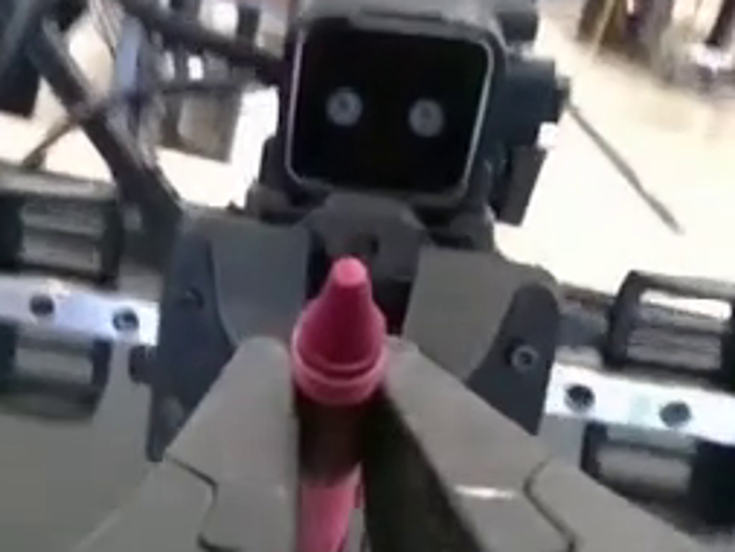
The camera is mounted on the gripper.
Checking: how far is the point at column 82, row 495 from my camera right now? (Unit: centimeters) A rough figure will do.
The range from the camera to the point at column 82, row 495 is 40 centimeters.
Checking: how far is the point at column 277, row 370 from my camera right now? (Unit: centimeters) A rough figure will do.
The range from the camera to the point at column 277, row 370 is 10 centimeters.
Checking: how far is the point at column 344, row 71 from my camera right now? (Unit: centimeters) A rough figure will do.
The range from the camera to the point at column 344, row 71 is 21 centimeters.
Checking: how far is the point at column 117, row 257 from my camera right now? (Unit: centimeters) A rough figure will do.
The range from the camera to the point at column 117, row 257 is 21 centimeters.
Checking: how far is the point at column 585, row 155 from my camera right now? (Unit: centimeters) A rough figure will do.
The range from the camera to the point at column 585, row 155 is 392 centimeters.
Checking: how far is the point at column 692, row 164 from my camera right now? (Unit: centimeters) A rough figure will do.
The range from the camera to the point at column 692, row 164 is 413 centimeters.
